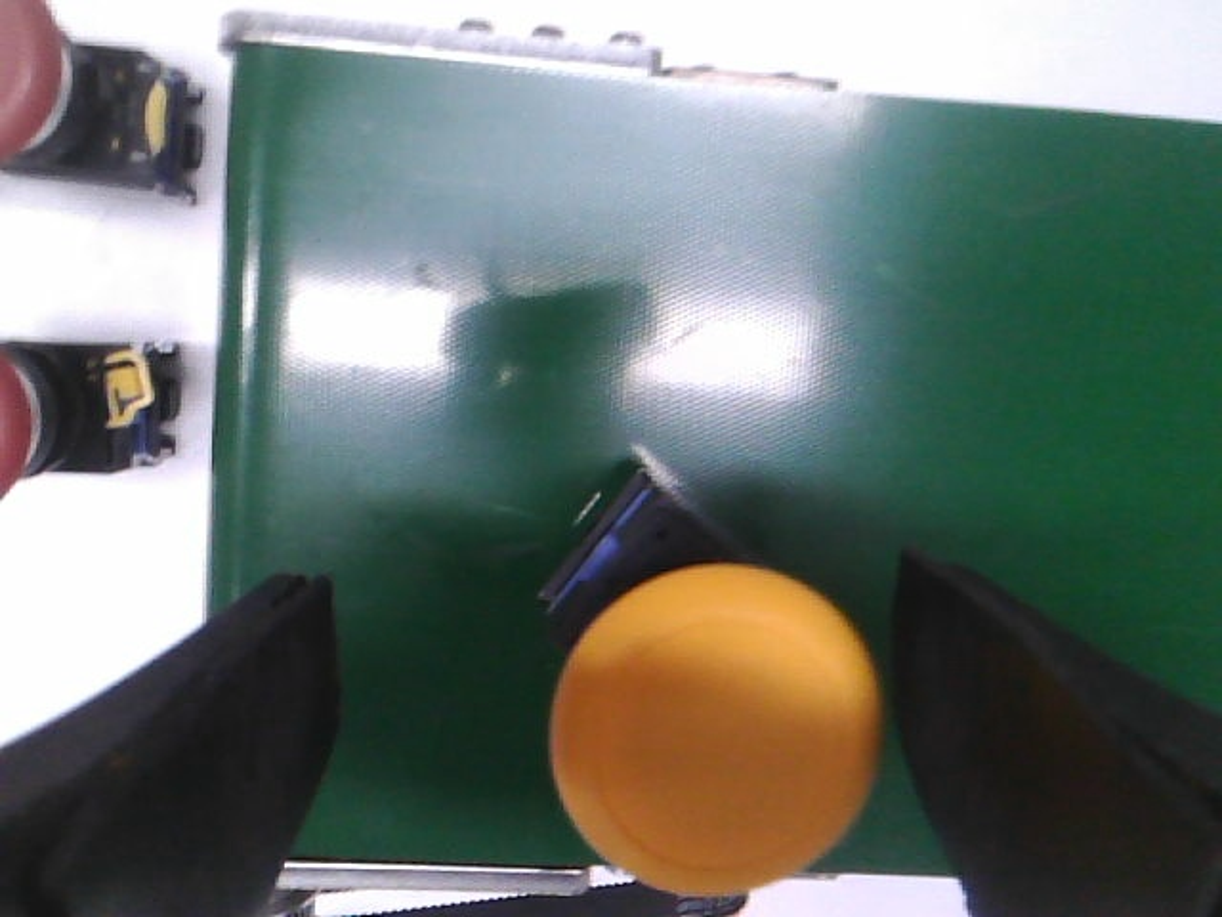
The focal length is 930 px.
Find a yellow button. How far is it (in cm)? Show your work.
Position in the image: (718, 705)
Edges: (552, 718), (879, 740)
Size in pixels = √((879 − 552)² + (740 − 718)²) = 328 px
Actual size ≈ 4.0 cm
Distance from the camera = focal length × actual size / size in pixels = 930 × 4.0 / 328 = 11.3 cm
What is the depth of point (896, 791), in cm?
18.5
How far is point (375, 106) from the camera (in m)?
0.169
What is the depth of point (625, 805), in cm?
11.3
